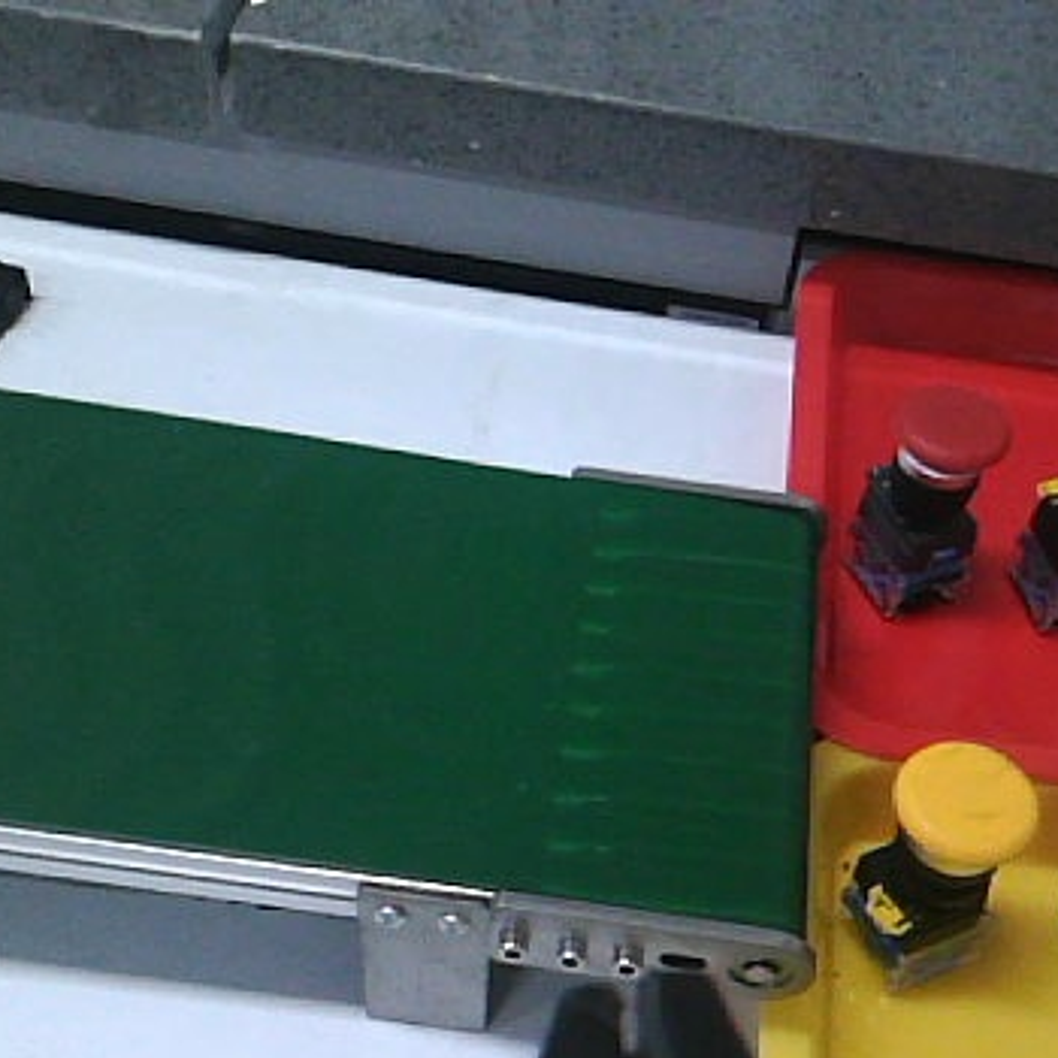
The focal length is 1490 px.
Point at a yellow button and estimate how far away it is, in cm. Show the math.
Position in the image: (962, 799)
Endpoints: (896, 810), (1038, 810)
Apparent size = 1038 − 896 = 142 px
True size ≈ 3.7 cm
Distance = focal length × true size ÷ apparent size = 1490 × 3.7 ÷ 142 = 38.8 cm
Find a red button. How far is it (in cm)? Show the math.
Position in the image: (956, 430)
Endpoints: (899, 432), (1008, 432)
Apparent size = 1008 − 899 = 109 px
True size ≈ 3.5 cm
Distance = focal length × true size ÷ apparent size = 1490 × 3.5 ÷ 109 = 47.8 cm
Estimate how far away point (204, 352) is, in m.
0.576
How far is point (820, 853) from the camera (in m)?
0.447
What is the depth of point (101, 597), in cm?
40.9
